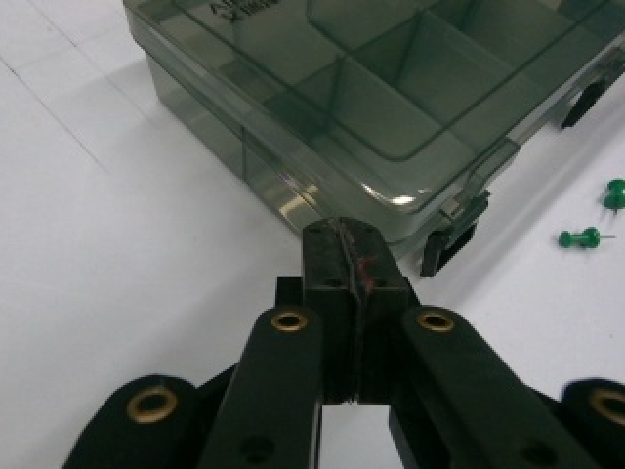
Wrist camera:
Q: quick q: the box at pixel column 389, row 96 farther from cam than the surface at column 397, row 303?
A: yep
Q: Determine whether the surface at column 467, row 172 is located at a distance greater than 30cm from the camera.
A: nope
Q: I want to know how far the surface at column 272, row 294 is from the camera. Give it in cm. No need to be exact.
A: 15
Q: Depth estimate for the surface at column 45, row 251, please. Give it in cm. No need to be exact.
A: 15
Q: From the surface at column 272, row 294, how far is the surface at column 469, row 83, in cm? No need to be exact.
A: 12
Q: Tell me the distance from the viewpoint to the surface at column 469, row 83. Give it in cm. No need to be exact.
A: 18
